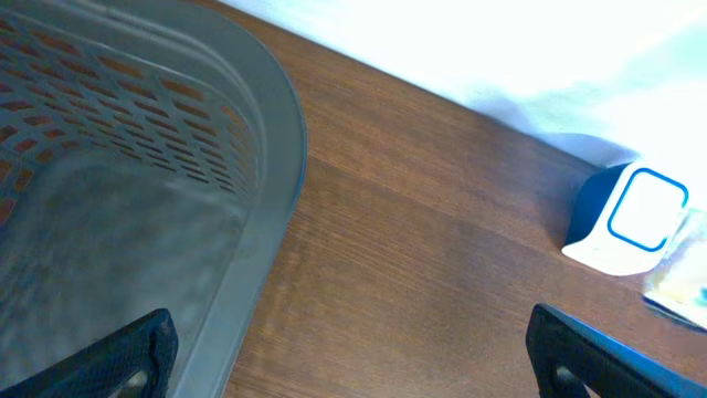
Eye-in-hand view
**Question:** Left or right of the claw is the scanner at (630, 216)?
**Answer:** That's right.

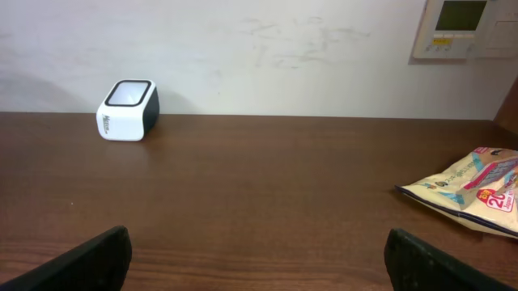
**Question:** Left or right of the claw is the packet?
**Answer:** That's right.

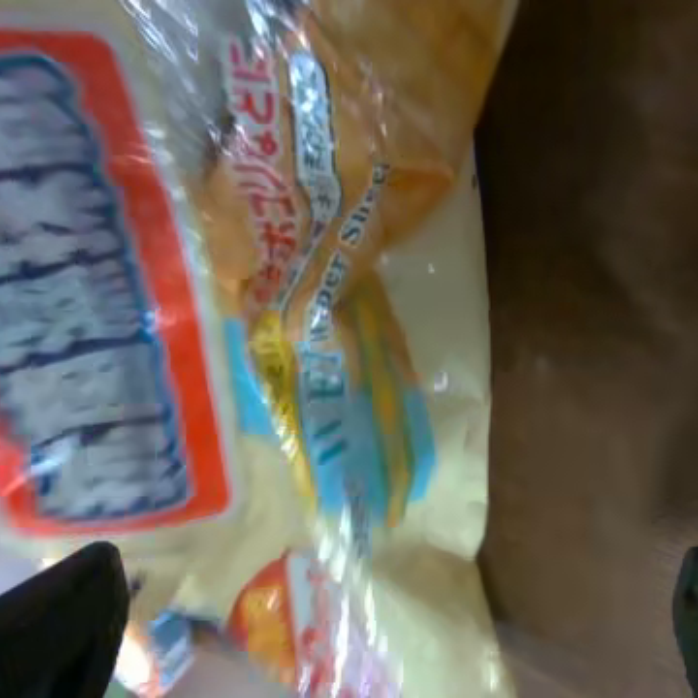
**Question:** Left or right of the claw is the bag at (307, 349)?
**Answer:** That's left.

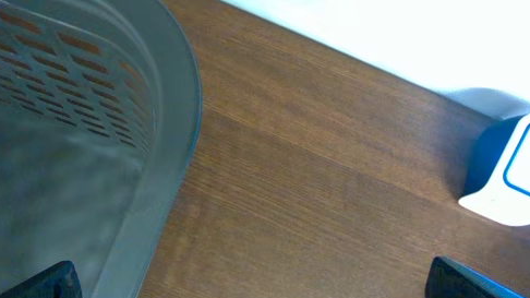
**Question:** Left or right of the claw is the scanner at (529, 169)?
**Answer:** That's right.

